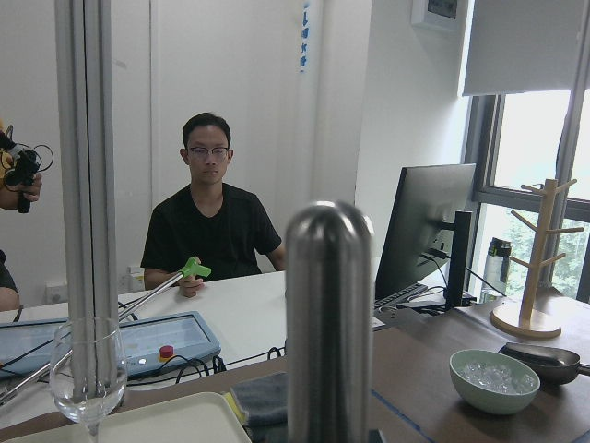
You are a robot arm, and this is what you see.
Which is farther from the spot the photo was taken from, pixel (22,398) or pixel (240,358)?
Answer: pixel (240,358)
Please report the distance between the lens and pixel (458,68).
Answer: 265.7 centimetres
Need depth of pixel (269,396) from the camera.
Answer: 65.9 centimetres
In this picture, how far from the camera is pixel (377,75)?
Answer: 232.8 centimetres
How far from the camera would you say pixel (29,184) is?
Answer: 114.5 centimetres
